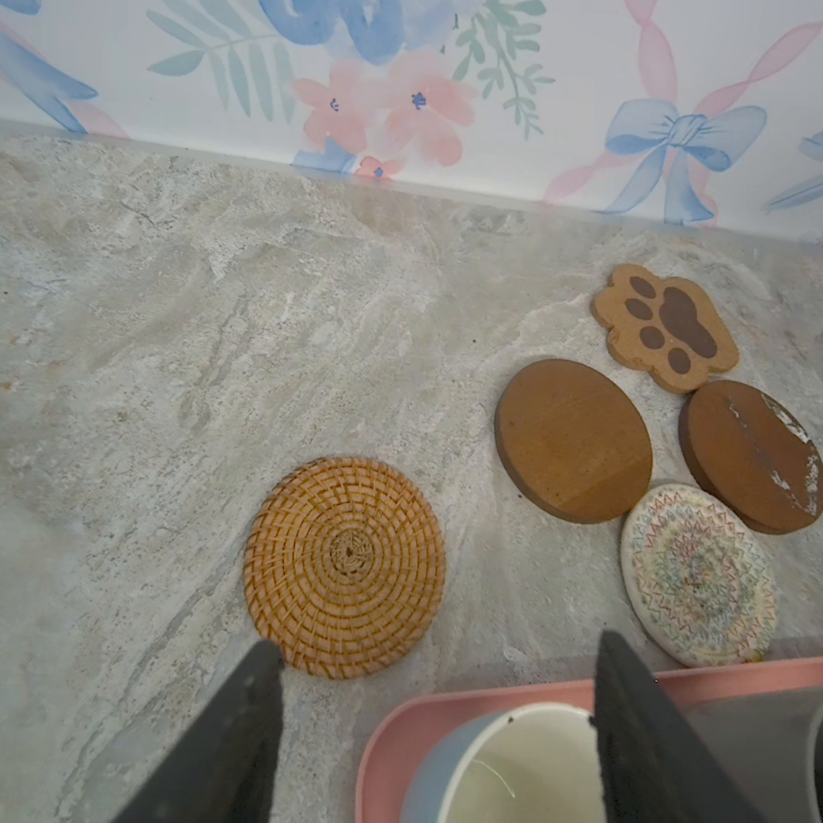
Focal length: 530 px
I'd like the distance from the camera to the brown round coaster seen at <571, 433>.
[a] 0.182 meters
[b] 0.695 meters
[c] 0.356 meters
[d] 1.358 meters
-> c
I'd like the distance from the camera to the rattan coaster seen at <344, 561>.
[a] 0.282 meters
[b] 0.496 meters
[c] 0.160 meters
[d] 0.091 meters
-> a
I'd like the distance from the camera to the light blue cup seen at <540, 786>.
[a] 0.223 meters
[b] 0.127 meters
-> a
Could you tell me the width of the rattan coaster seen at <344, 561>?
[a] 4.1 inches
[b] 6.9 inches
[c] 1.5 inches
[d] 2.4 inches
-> a
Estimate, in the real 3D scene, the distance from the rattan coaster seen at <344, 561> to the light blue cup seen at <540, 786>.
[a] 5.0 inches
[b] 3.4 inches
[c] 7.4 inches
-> a
